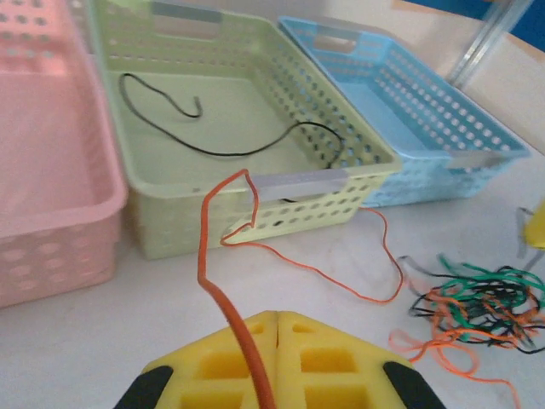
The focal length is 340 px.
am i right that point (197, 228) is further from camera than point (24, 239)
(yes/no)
Yes.
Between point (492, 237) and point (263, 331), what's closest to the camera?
point (263, 331)
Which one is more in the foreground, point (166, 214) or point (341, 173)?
point (166, 214)
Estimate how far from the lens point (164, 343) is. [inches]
8.0
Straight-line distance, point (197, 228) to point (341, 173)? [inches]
4.2
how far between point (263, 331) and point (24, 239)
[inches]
5.4
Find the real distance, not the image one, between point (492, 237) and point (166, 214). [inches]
14.3
